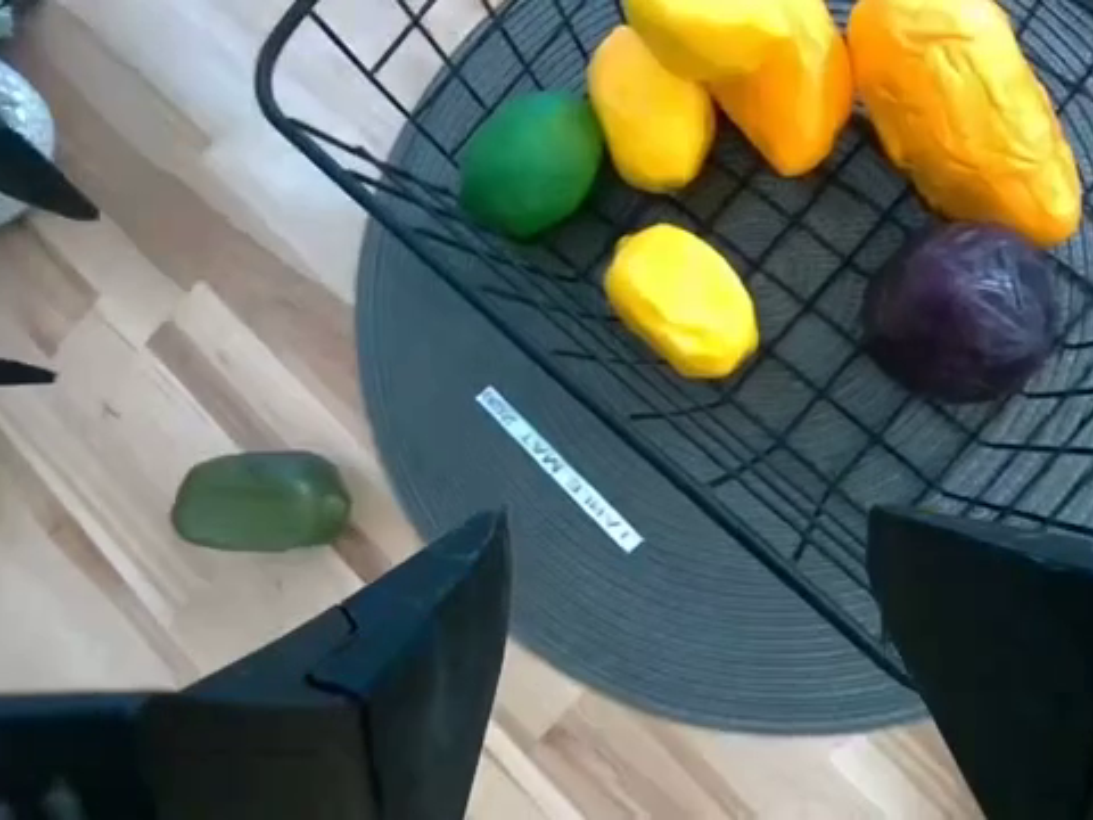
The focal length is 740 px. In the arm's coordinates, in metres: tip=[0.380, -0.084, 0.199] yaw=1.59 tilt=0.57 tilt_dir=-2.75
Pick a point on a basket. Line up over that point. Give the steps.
Basket: at (839, 490)
Where the gripper would land: (764, 535)
Error right in the picture ≈ 0.030 m
Error up in the picture ≈ 0.017 m
Picture right, in the arm's axes = (cos(yaw), sin(yaw)) = (cos(1.59), sin(1.59)) = (-0.019, 1.000)
Picture up, in the arm's axes = (-sin(yaw), cos(yaw)) = (-1.000, -0.019)
Move = error right × picture right + error up × picture up = 0.030 × (-0.019, 1.000) + 0.017 × (-1.000, -0.019) = (-0.018, 0.030) m
Target = tip + move = (0.380, -0.084) + (-0.018, 0.030) = (0.362, -0.054) m
Distance to move = √((-0.018)² + 0.030²) = 0.035 m
Lined up already (within 0.02 m)? 0.035 ≥ 0.02, so no
